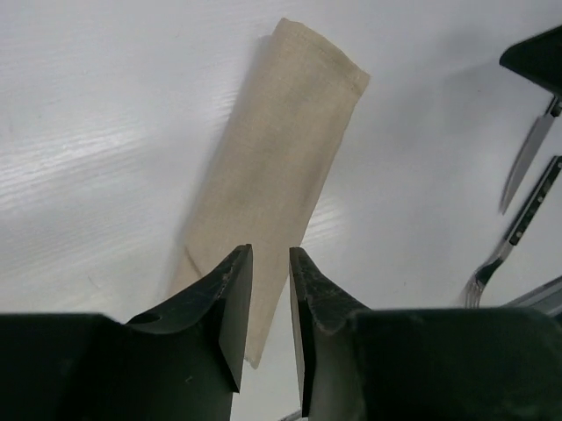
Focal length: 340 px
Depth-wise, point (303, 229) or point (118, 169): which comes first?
Point (118, 169)

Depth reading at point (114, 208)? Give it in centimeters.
25.0 cm

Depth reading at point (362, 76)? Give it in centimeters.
29.4 cm

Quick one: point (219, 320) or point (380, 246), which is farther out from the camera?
Point (380, 246)

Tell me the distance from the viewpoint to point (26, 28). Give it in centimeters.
22.0 cm

